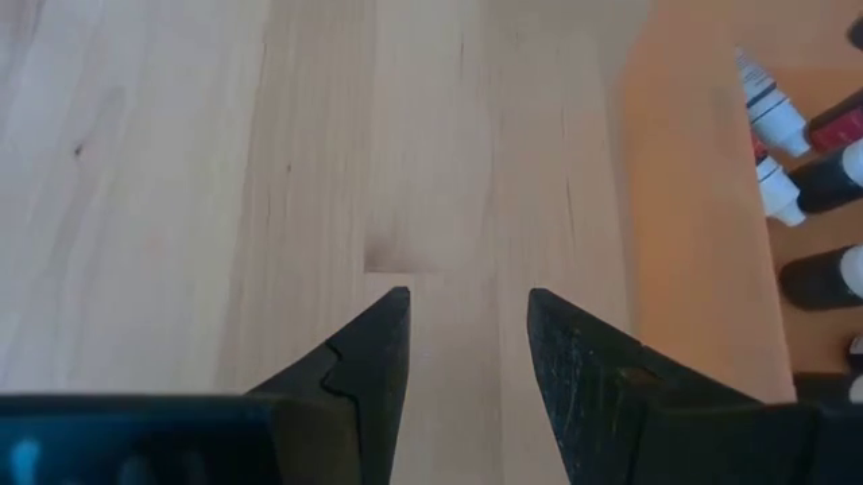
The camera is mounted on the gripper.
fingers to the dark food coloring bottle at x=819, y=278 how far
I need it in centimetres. 12.1 centimetres.
